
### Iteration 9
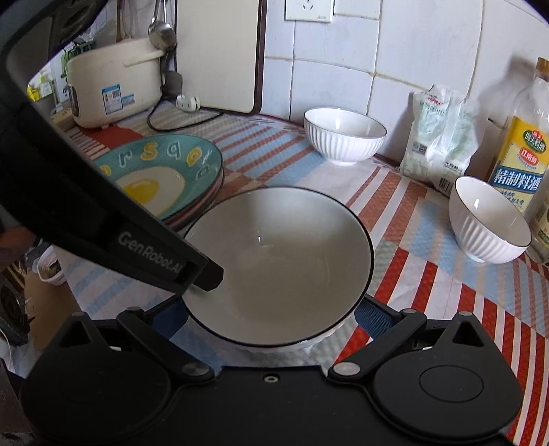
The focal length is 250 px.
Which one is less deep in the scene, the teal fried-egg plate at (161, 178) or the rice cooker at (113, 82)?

the teal fried-egg plate

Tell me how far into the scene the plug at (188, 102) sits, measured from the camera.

approx. 47.5 cm

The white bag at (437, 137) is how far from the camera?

approx. 27.5 cm

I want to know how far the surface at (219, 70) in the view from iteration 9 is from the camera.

approx. 43.4 cm


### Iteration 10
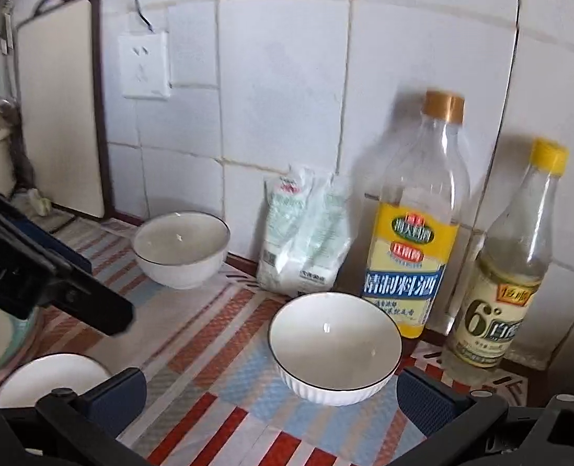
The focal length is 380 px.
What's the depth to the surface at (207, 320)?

approx. 41.4 cm


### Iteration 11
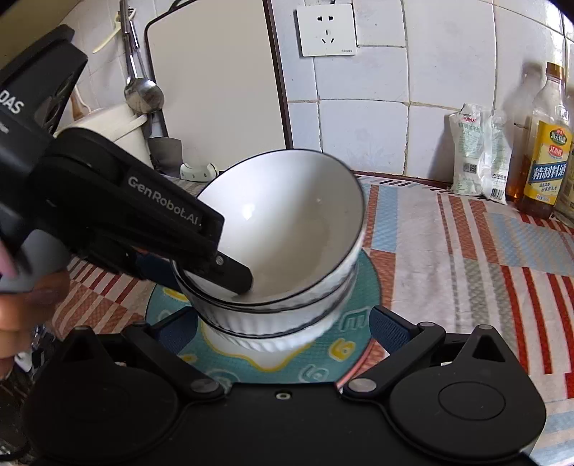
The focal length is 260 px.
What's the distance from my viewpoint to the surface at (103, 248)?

approx. 14.8 cm

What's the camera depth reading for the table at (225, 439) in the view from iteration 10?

approx. 29.2 cm

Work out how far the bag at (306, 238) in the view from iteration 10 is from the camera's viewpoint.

approx. 42.0 cm

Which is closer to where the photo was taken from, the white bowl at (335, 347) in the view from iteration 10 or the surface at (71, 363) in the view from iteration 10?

the surface at (71, 363) in the view from iteration 10

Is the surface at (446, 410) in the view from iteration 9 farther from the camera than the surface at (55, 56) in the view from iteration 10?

nope

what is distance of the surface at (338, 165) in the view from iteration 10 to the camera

approx. 40.4 cm

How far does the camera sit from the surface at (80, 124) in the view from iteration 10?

approx. 51.9 cm

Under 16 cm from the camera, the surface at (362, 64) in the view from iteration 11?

nope

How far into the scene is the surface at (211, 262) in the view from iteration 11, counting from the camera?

approx. 13.1 cm

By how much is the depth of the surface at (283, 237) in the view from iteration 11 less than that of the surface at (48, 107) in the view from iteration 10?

37.2 cm

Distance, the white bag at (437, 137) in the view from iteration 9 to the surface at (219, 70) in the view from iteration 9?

approx. 42.1 cm

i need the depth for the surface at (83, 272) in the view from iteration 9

approx. 20.2 cm

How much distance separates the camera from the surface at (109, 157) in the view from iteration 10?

approx. 57.5 cm

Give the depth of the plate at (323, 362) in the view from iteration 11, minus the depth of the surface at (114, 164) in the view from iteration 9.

-10.7 cm

